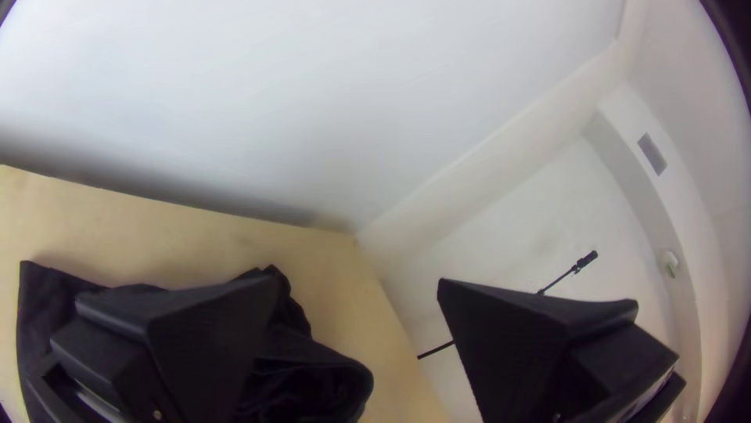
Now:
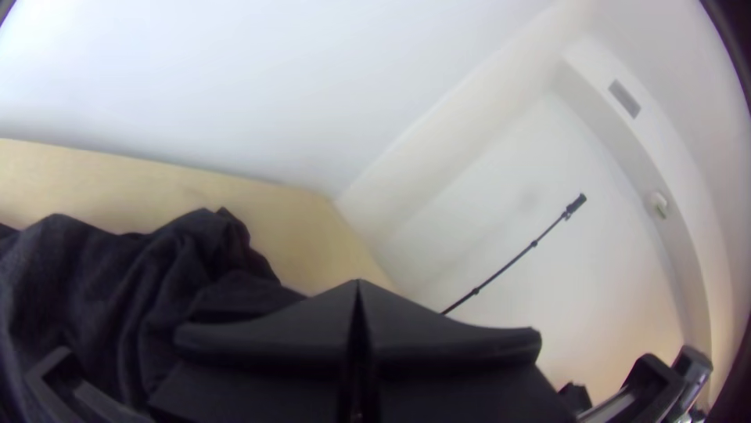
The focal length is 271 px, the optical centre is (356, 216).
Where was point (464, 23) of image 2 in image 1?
[503, 87]
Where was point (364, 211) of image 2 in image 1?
[383, 242]
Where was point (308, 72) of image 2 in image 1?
[353, 130]
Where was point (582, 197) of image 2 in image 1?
[594, 253]
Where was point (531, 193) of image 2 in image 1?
[545, 241]
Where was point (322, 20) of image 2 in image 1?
[372, 86]
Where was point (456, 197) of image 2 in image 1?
[472, 236]
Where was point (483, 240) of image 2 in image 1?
[492, 280]
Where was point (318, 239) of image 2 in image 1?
[343, 284]
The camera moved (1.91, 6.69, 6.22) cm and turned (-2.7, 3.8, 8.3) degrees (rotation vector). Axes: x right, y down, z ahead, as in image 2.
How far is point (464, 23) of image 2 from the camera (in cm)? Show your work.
In image 1: (503, 87)
Lens distortion: too large to triangulate
Estimated depth ≈ 48.9 cm
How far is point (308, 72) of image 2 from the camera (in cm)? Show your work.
In image 1: (353, 130)
Lens distortion: too large to triangulate
Estimated depth ≈ 40.2 cm
